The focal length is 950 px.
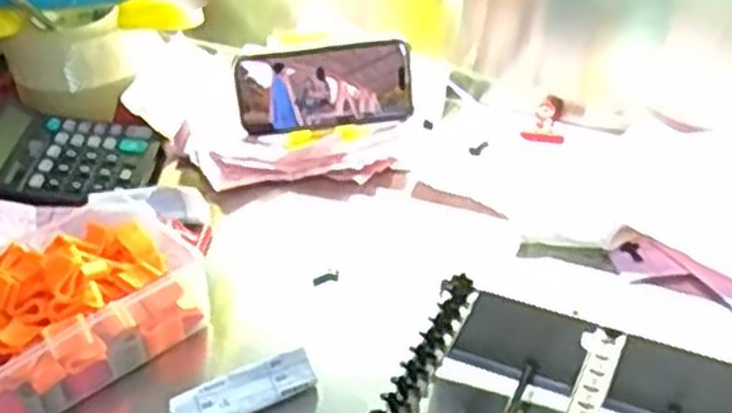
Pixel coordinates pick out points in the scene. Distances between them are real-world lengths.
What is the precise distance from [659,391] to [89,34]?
0.569 m

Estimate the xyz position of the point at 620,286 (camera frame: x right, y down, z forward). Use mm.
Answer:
(181, 57, 685)

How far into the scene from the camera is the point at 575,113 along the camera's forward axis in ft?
2.863

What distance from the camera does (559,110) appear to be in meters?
0.864

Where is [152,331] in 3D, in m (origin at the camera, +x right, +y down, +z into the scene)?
(-0.139, 0.081, 0.616)

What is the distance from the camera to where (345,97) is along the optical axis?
0.833 meters

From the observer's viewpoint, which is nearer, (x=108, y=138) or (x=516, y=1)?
(x=108, y=138)

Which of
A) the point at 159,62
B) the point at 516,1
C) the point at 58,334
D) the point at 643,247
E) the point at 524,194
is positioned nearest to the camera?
the point at 58,334

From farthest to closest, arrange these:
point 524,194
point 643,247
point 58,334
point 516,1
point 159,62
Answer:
point 516,1
point 159,62
point 524,194
point 643,247
point 58,334

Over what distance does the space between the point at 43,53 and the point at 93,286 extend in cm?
33.9

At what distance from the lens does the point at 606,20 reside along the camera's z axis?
102.1 centimetres

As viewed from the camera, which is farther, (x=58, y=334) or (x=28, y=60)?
(x=28, y=60)

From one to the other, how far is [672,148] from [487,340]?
27.3 centimetres

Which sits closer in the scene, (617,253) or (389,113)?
(617,253)

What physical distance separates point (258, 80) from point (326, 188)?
0.375ft

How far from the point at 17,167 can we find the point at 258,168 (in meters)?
0.197

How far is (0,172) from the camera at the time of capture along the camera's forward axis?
2.506 feet

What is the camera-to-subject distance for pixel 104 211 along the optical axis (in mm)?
700

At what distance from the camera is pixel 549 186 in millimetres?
783

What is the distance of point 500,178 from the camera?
796mm

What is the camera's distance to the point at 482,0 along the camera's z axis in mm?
1004

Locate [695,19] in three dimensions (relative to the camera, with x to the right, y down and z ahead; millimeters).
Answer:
(341, -193, 990)

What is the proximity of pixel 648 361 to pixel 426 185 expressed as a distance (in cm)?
27.2
